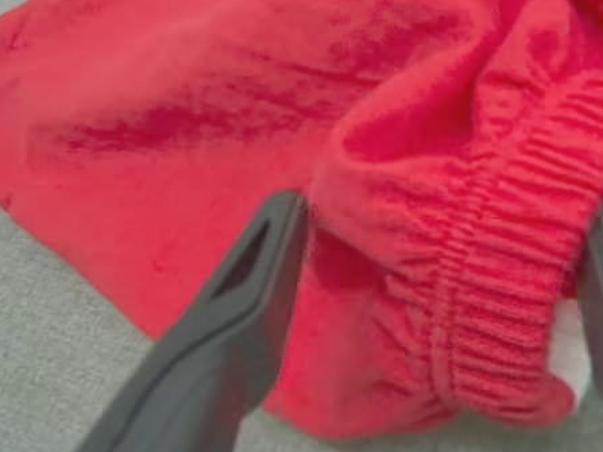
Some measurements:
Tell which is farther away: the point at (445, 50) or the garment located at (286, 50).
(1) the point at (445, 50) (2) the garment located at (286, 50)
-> (2)
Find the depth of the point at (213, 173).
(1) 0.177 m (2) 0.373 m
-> (1)
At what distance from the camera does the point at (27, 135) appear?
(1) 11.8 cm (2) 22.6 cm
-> (2)
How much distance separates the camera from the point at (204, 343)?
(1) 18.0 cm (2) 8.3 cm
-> (2)
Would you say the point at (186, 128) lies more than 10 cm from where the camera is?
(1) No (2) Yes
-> (2)
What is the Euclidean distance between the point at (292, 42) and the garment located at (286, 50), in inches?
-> 0.1 in
